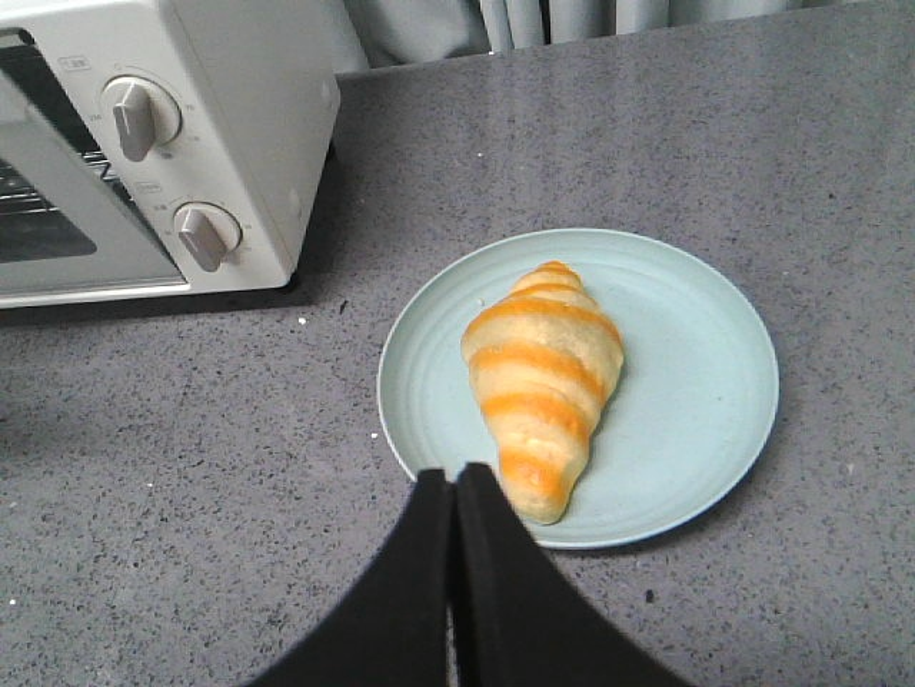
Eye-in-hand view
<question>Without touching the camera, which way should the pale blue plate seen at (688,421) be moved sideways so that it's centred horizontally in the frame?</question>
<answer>left</answer>
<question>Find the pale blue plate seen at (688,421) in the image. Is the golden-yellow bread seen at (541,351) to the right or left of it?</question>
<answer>left</answer>
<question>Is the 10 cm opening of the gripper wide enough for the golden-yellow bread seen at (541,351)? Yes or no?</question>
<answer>yes</answer>
